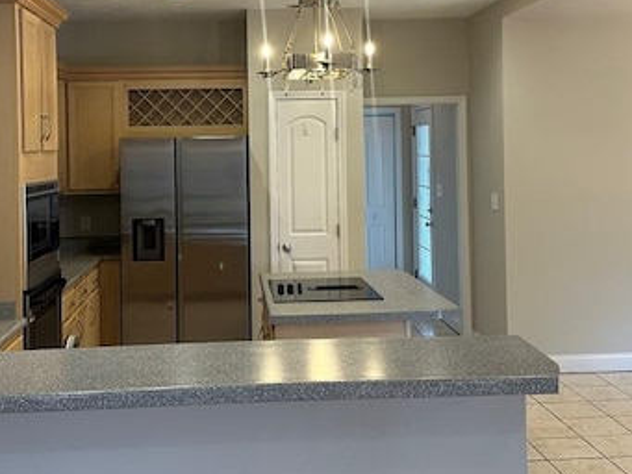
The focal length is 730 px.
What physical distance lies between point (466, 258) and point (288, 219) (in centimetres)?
152

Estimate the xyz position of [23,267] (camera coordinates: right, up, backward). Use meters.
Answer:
(-1.33, -0.14, -3.27)

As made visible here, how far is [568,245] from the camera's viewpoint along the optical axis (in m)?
5.16

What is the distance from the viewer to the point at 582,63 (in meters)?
5.01

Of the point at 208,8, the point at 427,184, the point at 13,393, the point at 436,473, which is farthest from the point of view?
the point at 427,184

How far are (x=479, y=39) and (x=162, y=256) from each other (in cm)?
278

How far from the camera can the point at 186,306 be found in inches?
194

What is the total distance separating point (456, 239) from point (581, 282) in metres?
1.34

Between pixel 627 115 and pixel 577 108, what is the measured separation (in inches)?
13.6

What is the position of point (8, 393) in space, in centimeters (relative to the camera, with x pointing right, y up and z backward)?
(-61, -31, -146)

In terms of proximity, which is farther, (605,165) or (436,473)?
(605,165)

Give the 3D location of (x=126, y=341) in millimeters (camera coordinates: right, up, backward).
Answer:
(-1281, -700, -4977)

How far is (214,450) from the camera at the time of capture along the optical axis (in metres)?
1.66

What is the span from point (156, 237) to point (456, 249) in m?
2.78

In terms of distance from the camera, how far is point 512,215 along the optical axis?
512cm

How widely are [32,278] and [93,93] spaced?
214cm

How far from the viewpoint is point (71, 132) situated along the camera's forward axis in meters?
5.12

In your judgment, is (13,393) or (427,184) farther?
(427,184)

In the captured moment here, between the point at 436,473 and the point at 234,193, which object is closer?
the point at 436,473

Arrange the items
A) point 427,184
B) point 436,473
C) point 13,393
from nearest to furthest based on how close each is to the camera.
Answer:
point 13,393 → point 436,473 → point 427,184

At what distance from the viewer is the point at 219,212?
490cm

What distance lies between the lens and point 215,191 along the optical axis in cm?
488

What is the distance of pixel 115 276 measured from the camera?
16.5ft
